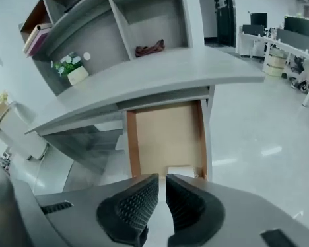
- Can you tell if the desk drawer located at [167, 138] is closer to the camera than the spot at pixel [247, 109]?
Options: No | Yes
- Yes
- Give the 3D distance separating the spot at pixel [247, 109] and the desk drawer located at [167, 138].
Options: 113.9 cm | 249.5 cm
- 113.9 cm
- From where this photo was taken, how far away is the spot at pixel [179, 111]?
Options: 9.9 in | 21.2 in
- 9.9 in
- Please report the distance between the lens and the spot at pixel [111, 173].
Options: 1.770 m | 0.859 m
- 0.859 m
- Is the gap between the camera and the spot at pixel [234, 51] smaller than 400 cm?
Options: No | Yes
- Yes
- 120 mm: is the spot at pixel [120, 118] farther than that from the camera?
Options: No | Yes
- Yes
